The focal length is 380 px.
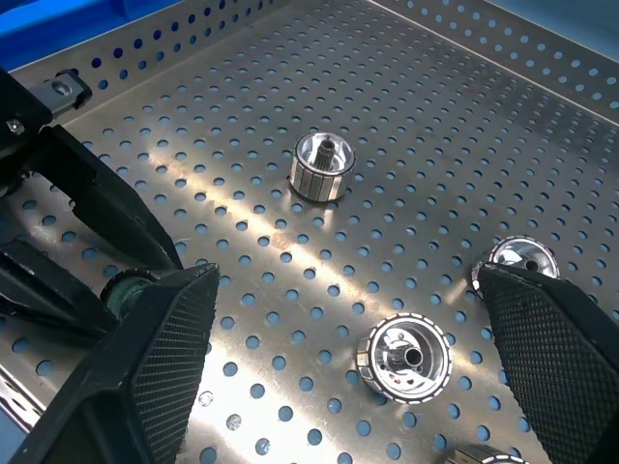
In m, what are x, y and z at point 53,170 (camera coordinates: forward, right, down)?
(0.164, -0.110, -0.025)

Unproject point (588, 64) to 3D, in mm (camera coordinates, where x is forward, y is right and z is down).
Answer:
(331, 245, -144)

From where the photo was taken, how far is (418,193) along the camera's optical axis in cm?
25.5

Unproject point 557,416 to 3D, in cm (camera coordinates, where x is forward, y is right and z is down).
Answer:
(7.1, 4.7, 3.5)

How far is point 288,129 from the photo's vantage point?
10.52 inches

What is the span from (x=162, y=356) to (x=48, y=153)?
13.7cm

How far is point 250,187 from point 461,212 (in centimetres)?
14.0

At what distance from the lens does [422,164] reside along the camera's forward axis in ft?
0.889

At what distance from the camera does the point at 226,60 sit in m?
0.297

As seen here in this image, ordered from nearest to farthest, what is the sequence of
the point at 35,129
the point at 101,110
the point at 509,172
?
the point at 35,129
the point at 101,110
the point at 509,172

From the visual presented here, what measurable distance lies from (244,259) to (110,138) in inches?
4.55

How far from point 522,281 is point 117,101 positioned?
258 millimetres

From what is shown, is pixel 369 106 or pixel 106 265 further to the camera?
pixel 369 106

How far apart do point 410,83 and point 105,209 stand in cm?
26.2

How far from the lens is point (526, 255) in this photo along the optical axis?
8.26 inches

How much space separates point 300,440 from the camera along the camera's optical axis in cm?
16.4

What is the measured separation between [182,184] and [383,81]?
0.191 metres

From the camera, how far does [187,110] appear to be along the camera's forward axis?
258 millimetres

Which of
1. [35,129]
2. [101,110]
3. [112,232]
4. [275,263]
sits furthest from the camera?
[101,110]

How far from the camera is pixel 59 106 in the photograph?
14.9cm

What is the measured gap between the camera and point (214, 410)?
165 mm

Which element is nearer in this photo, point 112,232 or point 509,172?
point 112,232

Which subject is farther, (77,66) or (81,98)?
(77,66)
